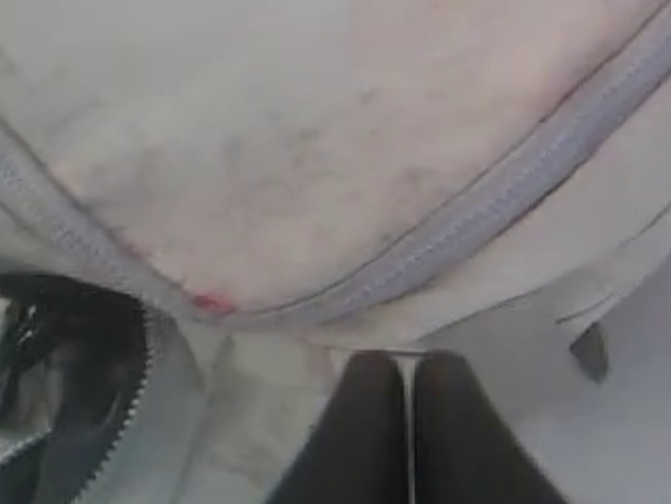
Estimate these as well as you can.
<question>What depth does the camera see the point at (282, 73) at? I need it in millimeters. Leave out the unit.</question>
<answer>287</answer>
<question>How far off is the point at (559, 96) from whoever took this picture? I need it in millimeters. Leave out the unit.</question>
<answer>273</answer>
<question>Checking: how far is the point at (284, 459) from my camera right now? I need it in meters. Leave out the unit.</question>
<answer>0.346</answer>
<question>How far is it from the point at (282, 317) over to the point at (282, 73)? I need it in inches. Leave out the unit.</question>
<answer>2.7</answer>
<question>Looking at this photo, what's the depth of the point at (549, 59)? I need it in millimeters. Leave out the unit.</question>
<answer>275</answer>
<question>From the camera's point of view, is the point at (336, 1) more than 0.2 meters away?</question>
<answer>Yes.</answer>
